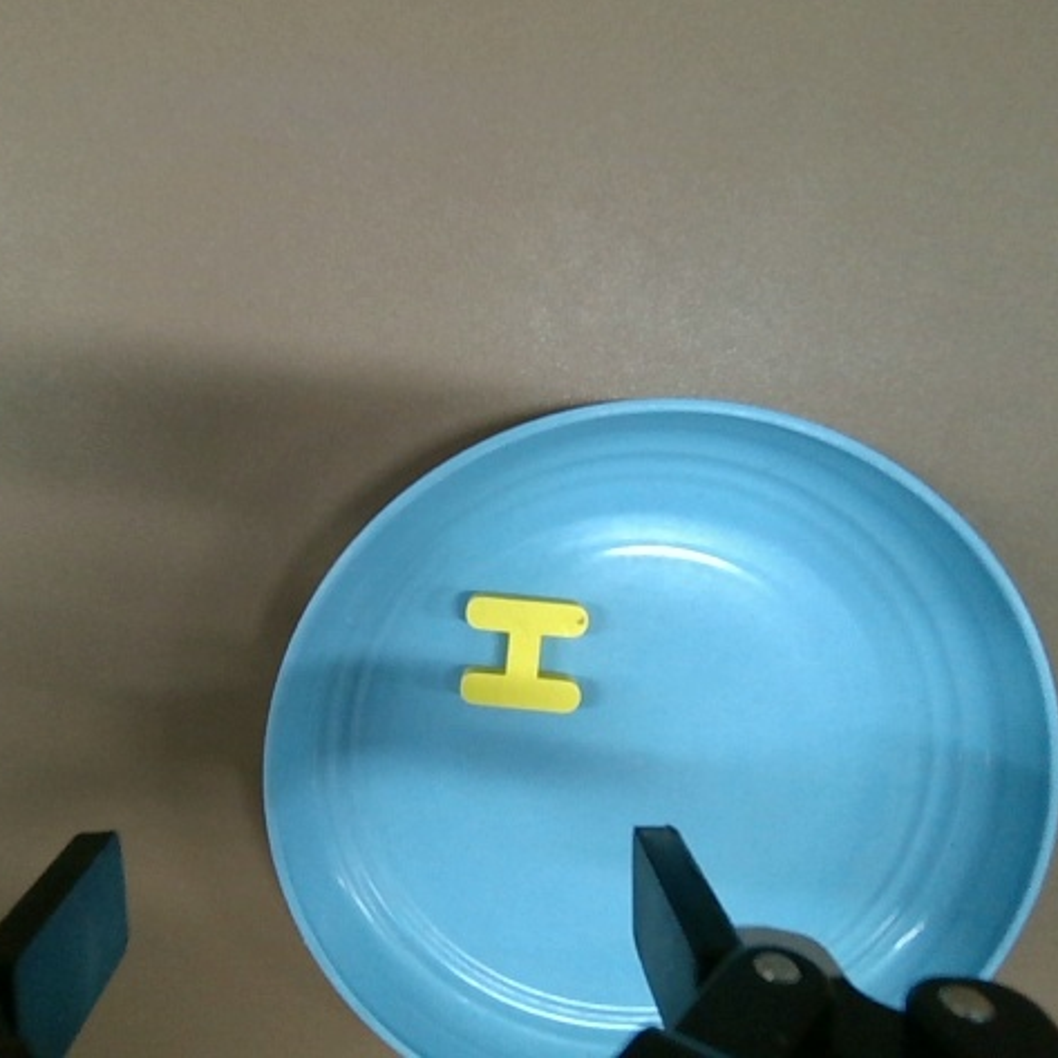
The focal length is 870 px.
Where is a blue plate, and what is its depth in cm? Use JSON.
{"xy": [880, 656], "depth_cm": 22.5}
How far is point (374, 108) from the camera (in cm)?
21.7
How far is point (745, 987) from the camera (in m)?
0.101
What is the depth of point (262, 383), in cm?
22.8
